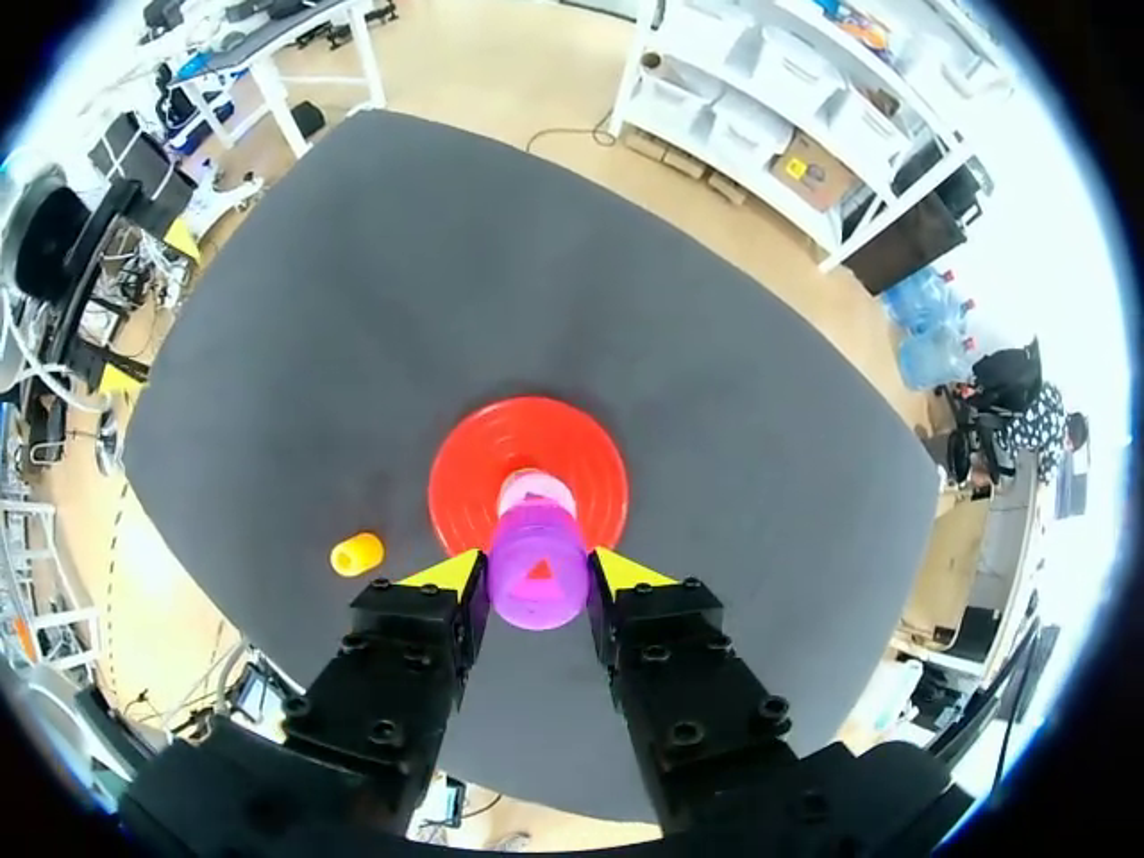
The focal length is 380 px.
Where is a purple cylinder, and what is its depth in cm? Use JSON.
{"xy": [538, 555], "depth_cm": 10.5}
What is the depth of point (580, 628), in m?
0.310
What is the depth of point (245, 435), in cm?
31.1
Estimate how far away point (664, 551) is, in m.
0.327
